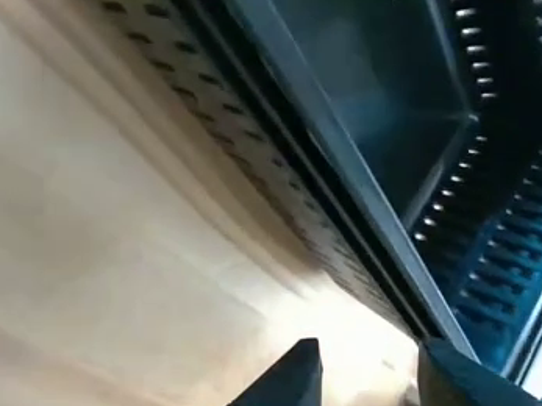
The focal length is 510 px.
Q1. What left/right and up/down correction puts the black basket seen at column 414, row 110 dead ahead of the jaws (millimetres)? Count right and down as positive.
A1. (23, -46)

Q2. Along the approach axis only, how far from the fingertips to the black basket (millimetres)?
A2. 112

